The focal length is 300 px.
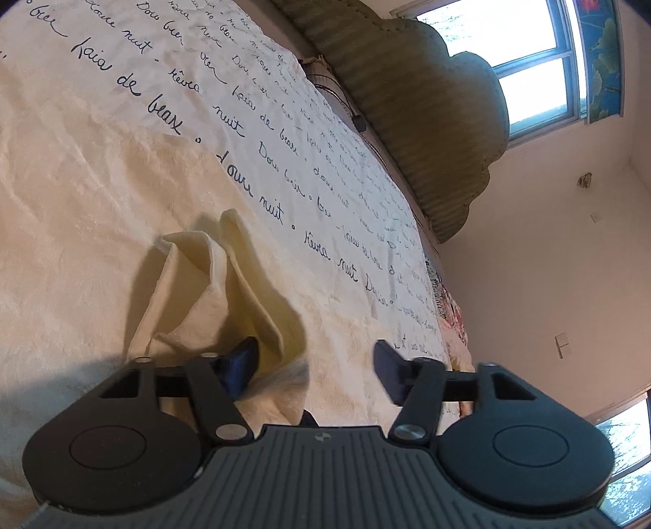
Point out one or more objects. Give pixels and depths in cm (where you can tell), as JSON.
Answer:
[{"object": "pants", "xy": [244, 285], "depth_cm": 13.4}, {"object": "window", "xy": [529, 69]}, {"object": "white bedspread", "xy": [244, 102], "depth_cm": 28.3}, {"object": "padded headboard", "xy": [427, 114], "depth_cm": 135.9}]

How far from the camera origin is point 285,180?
0.301m

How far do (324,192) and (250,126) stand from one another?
136 millimetres

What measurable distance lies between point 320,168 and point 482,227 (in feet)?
7.589

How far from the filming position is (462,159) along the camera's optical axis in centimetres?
163.3

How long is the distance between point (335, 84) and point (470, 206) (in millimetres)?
1505

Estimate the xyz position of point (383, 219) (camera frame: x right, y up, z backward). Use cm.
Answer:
(12.5, 11.0, -60.1)

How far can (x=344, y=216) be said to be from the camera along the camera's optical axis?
0.407 metres

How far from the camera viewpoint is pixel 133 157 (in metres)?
0.126

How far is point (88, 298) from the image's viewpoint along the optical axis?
94 mm

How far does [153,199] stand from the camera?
5.31 inches

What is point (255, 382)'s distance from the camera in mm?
124

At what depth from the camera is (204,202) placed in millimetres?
161

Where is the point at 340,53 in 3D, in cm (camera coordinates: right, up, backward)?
(8.1, 95.0, -106.2)

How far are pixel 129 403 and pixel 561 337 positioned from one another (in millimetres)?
2330

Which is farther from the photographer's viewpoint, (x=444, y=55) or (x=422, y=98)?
(x=422, y=98)

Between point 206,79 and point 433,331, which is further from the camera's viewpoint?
point 433,331

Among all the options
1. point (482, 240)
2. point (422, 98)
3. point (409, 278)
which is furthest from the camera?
point (482, 240)
